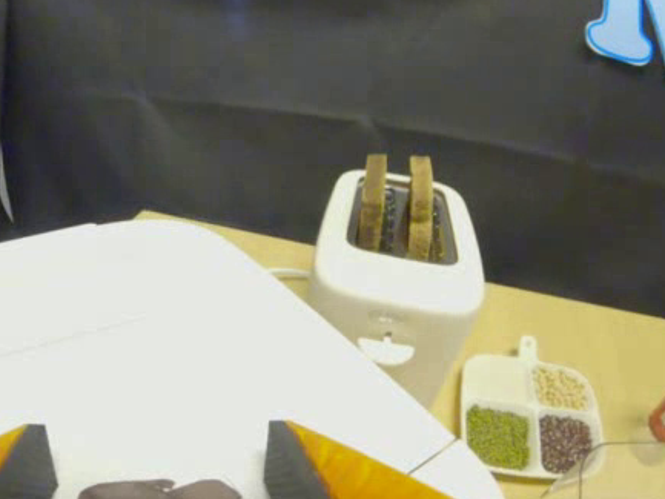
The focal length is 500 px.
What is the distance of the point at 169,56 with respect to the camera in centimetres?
64.9

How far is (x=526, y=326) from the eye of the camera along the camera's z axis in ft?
2.197

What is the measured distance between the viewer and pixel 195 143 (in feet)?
2.350

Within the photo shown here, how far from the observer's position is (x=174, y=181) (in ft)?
2.463

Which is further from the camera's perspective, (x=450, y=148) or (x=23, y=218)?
(x=23, y=218)

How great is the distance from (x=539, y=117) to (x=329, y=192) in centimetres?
34.7

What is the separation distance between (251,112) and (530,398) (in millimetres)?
571

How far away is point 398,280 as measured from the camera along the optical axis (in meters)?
0.375

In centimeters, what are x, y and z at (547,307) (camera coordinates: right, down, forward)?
(34.8, 10.1, 71.8)

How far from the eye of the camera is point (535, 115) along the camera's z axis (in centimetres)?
64.6

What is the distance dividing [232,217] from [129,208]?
0.189 metres

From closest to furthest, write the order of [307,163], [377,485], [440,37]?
[377,485]
[440,37]
[307,163]

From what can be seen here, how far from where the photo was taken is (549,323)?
2.232 ft

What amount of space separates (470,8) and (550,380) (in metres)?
0.535

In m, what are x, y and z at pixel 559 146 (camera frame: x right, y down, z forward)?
(0.351, -0.158, 0.660)

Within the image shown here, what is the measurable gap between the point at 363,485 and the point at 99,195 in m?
0.801

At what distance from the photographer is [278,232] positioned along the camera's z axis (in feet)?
2.544

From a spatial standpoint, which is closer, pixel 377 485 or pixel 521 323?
pixel 377 485

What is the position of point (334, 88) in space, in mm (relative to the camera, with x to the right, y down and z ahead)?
(14, -250, 655)

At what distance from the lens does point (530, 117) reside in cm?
64.7

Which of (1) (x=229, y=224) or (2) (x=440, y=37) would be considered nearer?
(2) (x=440, y=37)

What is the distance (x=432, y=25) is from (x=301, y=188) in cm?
33.5

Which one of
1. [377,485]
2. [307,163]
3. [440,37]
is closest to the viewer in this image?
[377,485]
